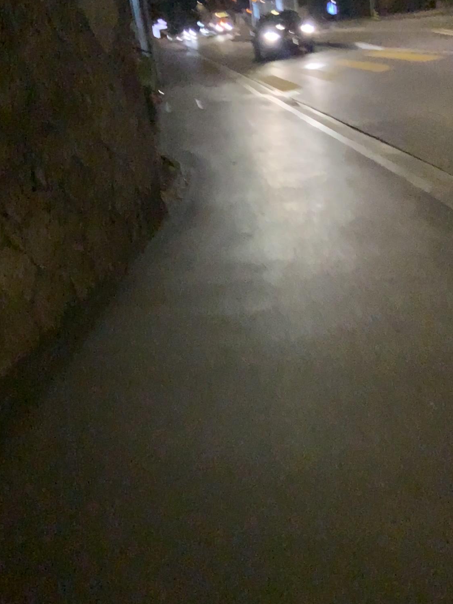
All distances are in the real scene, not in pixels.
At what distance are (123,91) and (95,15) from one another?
0.56 meters

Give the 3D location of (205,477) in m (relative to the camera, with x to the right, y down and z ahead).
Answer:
(-0.07, 0.59, 2.18)

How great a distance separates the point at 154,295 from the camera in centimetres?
374

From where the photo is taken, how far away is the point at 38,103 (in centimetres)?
341

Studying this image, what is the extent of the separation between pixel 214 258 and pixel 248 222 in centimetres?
73

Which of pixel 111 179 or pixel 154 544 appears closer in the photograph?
pixel 154 544

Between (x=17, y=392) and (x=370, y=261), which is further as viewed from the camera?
(x=370, y=261)

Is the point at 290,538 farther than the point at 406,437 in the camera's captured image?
No

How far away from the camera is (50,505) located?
2158 millimetres

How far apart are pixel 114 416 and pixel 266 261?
1.71 metres

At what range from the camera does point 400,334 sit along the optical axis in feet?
9.66

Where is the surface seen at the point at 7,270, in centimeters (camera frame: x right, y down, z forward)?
(-103, -15, 309)

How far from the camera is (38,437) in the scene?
2.53m

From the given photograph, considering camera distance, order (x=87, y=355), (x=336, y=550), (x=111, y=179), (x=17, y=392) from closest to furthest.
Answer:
(x=336, y=550), (x=17, y=392), (x=87, y=355), (x=111, y=179)

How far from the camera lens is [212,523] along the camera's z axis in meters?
1.99

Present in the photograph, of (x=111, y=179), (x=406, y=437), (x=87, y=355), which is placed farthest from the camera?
(x=111, y=179)

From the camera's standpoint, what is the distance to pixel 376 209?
4.71 metres

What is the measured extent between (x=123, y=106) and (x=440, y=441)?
3329mm

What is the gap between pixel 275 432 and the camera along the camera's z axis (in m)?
2.37

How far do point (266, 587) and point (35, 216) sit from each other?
2.28 m

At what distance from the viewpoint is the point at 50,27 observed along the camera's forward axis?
3549 millimetres

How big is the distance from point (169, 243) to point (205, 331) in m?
1.53

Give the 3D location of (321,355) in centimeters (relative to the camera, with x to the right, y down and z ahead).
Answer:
(42, 24, 285)
